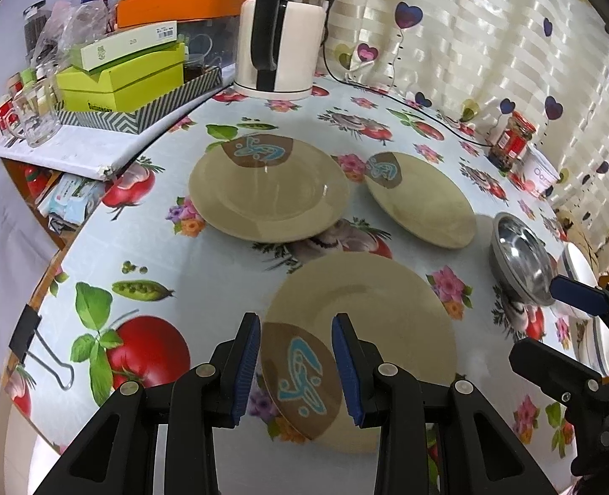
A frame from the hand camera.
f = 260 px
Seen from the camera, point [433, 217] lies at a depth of 26.3 cm.
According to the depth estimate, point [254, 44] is 25.5 cm from the camera.
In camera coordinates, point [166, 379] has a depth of 13.6 cm.
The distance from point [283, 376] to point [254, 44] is 36.1 cm.
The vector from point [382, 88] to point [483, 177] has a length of 31.7 cm.
